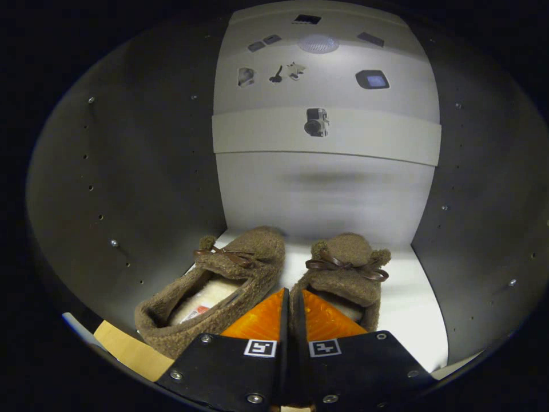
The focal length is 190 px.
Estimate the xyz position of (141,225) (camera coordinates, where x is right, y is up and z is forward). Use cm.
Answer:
(-14.6, -2.1, 16.6)

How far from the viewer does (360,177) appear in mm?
234

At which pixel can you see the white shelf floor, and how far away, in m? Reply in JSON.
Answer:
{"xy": [416, 309], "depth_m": 0.139}

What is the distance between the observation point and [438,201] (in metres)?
0.176

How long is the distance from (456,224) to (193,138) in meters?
0.356

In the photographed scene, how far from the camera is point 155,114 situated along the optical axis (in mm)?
155

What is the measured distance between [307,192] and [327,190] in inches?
1.13

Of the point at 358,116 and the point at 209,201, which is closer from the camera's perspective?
the point at 358,116

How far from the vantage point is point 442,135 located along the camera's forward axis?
0.515 ft

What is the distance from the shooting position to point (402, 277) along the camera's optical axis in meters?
0.193

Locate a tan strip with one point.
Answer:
(125, 349)

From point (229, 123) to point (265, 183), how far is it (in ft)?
0.408

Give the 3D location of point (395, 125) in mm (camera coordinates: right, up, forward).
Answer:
(155, 126, 188)

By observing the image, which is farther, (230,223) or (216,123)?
(230,223)

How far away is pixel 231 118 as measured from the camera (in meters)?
0.252

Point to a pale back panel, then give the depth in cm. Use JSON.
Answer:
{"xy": [325, 200], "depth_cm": 26.6}

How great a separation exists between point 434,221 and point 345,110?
0.209 meters

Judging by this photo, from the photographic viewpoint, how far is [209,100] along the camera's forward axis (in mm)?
239

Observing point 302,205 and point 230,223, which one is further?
point 230,223

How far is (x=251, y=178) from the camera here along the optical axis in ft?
0.942
